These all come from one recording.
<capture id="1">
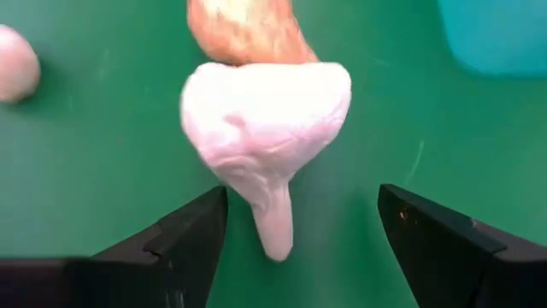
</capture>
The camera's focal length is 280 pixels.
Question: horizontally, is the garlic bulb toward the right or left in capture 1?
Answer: Left

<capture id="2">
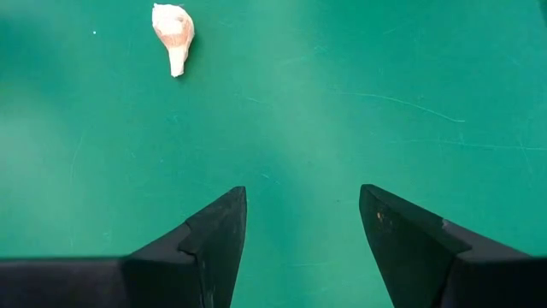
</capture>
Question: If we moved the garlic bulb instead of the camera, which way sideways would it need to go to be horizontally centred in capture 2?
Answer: Right

